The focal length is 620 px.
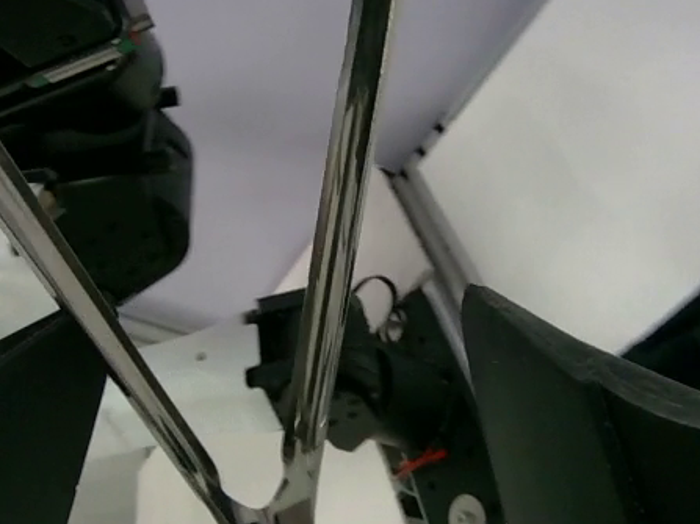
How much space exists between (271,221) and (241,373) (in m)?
0.330

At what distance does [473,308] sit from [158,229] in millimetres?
165

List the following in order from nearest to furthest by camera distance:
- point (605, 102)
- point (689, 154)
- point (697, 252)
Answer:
point (697, 252)
point (689, 154)
point (605, 102)

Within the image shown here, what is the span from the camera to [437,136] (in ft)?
2.007

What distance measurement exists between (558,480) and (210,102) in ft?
1.779

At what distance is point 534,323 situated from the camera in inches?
4.68

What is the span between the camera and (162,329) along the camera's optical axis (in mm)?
745

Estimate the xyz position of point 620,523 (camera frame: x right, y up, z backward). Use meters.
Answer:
(0.033, -0.032, -0.079)

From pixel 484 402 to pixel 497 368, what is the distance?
0.013 meters

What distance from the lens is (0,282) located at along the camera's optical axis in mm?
285

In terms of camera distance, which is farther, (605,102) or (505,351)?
(605,102)

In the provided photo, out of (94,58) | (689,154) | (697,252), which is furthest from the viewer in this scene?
(689,154)

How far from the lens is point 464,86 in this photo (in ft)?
2.026

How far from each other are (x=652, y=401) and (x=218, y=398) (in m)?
0.319

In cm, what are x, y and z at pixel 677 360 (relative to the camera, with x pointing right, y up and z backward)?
(15.9, -4.8, -31.3)

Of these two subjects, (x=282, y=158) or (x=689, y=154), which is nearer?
(x=689, y=154)

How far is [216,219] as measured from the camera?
66.6cm

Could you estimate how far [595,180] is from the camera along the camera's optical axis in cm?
41.4

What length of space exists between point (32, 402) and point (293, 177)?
0.558m

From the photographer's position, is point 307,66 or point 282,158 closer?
point 307,66

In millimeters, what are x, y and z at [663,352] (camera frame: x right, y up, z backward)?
(156, -45, -320)

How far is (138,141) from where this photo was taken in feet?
0.806

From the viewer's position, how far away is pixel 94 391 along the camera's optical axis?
0.133 m
